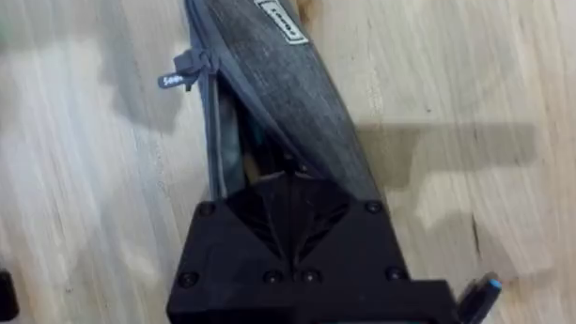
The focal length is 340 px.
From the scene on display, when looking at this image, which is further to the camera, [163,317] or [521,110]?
[163,317]

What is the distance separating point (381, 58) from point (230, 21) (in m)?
0.118

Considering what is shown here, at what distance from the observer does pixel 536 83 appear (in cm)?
23.0

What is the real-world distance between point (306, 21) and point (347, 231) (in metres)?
0.170

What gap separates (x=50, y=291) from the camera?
32.0 centimetres

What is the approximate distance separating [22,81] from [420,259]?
0.366 m

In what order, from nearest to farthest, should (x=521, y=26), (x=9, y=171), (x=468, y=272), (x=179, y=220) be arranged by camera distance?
1. (x=521, y=26)
2. (x=468, y=272)
3. (x=179, y=220)
4. (x=9, y=171)

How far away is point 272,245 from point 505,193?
187 mm

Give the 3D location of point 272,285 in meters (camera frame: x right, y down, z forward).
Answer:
(-0.005, 0.043, 0.119)

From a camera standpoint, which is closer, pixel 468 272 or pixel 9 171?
pixel 468 272

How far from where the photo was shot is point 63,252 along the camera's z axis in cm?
31.3

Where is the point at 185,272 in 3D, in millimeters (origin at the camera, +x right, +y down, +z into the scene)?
(-40, 43, 134)

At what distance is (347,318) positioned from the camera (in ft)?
0.350

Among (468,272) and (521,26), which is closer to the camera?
(521,26)

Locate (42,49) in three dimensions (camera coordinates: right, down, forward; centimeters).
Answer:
(-21.2, -9.8, 29.5)

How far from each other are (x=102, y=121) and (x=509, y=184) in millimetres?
320

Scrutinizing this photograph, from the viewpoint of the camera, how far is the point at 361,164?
0.209m

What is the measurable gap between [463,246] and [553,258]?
0.193 feet

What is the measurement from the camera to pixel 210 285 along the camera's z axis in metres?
0.127

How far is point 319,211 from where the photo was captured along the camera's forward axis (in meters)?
0.162

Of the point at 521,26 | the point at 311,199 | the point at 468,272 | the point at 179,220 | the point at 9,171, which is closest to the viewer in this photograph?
the point at 311,199

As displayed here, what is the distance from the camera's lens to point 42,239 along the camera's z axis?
1.036ft

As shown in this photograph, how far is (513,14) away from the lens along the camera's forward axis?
0.748 feet
